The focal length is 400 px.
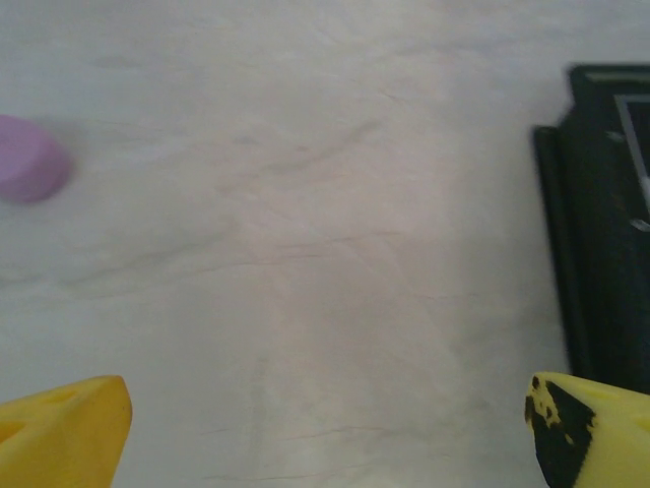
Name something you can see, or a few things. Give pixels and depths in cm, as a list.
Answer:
- black checkered board (599, 225): 15.2 cm

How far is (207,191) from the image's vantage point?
0.692 feet

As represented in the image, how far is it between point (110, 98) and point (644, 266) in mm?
284

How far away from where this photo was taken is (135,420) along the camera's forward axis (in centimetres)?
16.5

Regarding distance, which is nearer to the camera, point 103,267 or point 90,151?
point 103,267

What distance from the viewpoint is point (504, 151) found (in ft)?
0.678

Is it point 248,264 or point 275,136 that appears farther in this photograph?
point 275,136

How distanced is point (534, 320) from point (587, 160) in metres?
0.070

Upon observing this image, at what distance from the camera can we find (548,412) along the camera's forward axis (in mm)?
84

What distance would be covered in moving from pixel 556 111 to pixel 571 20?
0.076 metres

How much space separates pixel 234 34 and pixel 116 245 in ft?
0.524

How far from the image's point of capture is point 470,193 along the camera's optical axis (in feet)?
0.649

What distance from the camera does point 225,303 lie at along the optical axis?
184 millimetres

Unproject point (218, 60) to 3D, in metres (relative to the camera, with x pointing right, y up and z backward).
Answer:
(-0.065, 0.118, -0.253)

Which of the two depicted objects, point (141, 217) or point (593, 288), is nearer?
point (593, 288)

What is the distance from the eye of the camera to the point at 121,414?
0.298 ft

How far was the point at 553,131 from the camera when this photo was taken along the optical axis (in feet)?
0.653

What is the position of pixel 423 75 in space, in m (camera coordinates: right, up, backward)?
(0.060, 0.100, -0.234)
